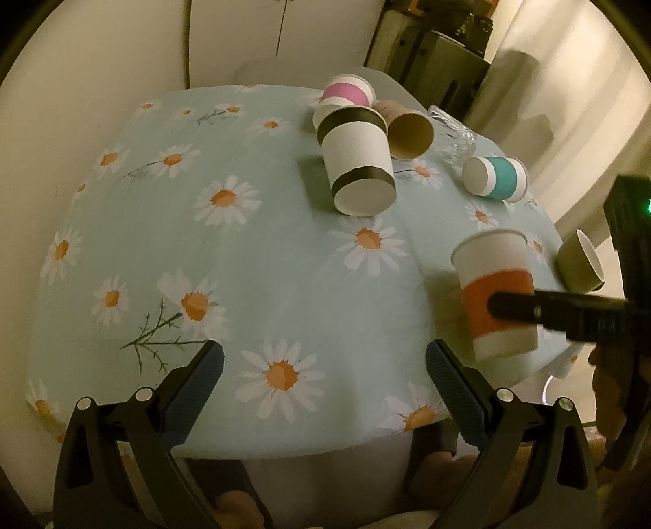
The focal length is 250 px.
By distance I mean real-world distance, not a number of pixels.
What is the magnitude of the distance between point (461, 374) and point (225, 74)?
1.615 m

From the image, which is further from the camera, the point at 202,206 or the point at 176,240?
the point at 202,206

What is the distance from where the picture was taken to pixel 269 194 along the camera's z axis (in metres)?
0.217

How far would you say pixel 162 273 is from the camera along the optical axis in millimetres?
160

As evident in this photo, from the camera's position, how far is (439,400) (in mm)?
157

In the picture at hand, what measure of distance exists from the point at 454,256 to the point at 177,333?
21.5cm

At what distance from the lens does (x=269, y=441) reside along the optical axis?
0.409 ft

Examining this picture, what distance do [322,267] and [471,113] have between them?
1.179 m

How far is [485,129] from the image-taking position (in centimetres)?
81.2

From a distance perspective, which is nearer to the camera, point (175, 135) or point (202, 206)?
point (202, 206)

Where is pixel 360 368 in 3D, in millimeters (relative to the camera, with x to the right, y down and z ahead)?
(22, 64, 159)

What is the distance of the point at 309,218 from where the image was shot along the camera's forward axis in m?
0.212

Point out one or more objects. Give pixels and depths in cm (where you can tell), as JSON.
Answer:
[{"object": "clear glass", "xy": [454, 136]}, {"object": "light blue daisy cloth", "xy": [244, 252], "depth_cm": 18.3}, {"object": "beige mug", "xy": [580, 263]}]

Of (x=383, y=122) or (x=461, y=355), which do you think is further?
(x=383, y=122)

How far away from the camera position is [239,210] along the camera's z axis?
0.202 meters

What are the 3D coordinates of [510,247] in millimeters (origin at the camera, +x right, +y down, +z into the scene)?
(134, -18, 149)

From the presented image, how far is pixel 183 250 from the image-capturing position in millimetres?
172

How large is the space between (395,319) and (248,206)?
153mm
